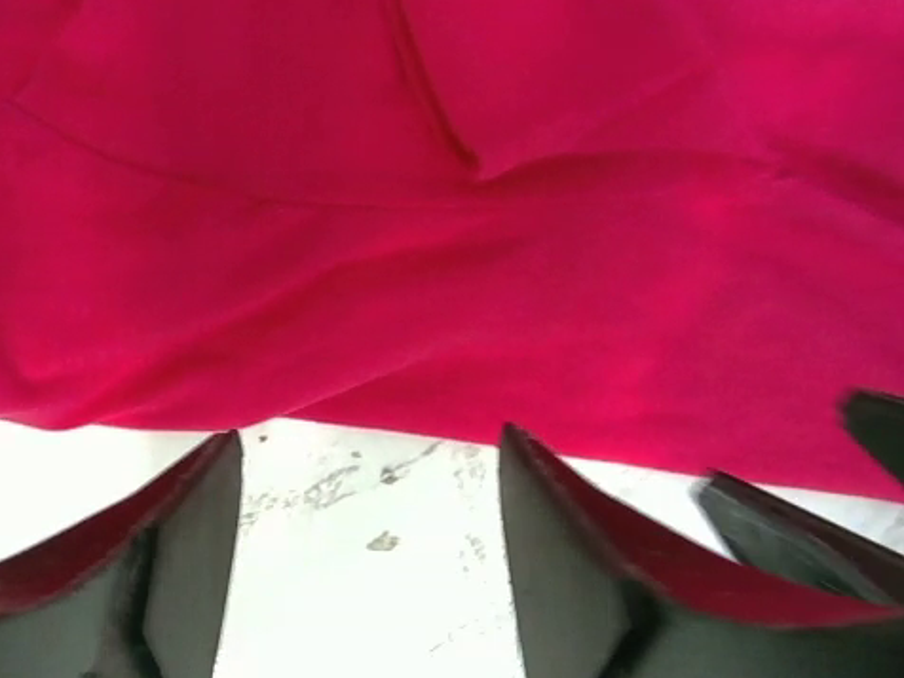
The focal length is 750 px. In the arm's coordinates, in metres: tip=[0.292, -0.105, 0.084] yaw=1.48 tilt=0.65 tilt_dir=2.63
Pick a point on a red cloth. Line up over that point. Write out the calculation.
Red cloth: at (602, 173)
Spot straight below the gripper: (299, 356)
Gap right in the picture ~ 0.093 m
Gap up in the picture ~ 0.049 m
Picture right, in the arm's axes = (cos(yaw), sin(yaw)) = (cos(1.48), sin(1.48)) = (0.091, 0.996)
Picture up, in the arm's axes = (-sin(yaw), cos(yaw)) = (-0.996, 0.091)
Move = gap right * picture right + gap up * picture up = 0.093 * (0.091, 0.996) + 0.049 * (-0.996, 0.091) = (-0.040, 0.097) m
Goal = tip + move = (0.292, -0.105) + (-0.040, 0.097) = (0.252, -0.008) m
Length of the move = sqrt((-0.040)**2 + 0.097**2) = 0.105 m
Lined up before moving (within 0.02 m)? 0.105 >= 0.02, so no
